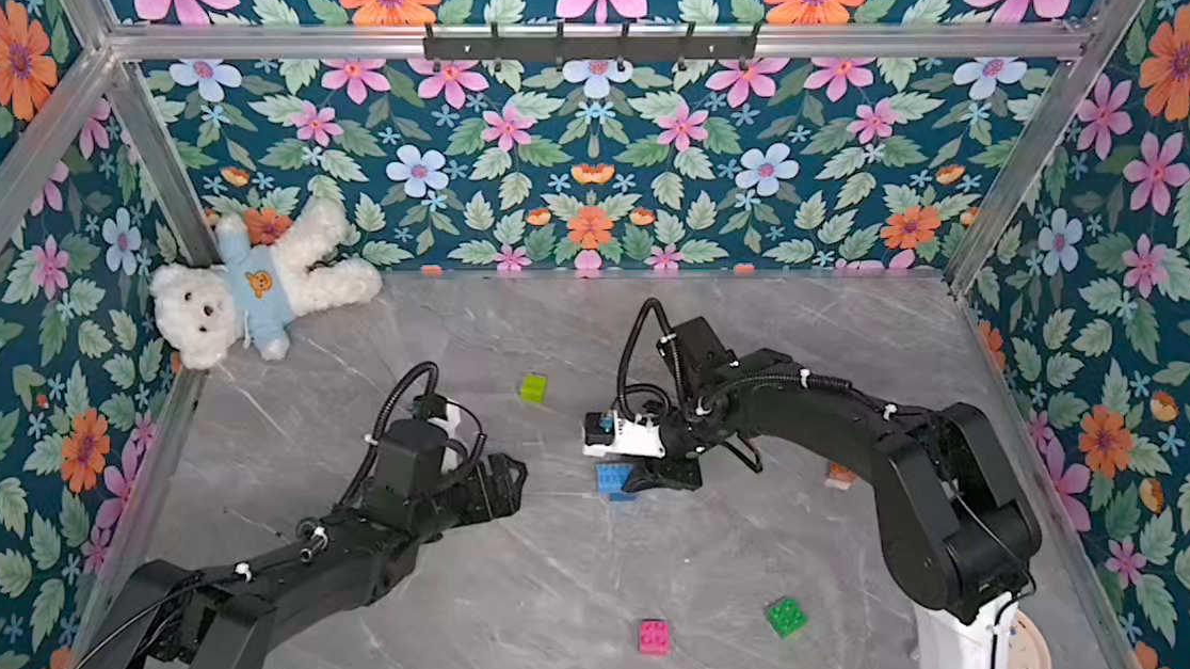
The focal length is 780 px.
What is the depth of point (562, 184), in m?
1.143
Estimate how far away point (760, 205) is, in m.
1.168
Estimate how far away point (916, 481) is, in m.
0.548
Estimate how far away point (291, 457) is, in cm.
102.4
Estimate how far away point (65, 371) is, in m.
0.917
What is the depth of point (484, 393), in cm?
108.7
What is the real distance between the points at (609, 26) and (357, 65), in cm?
32.0
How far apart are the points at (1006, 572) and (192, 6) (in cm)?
101.0
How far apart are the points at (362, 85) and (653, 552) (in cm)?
69.7
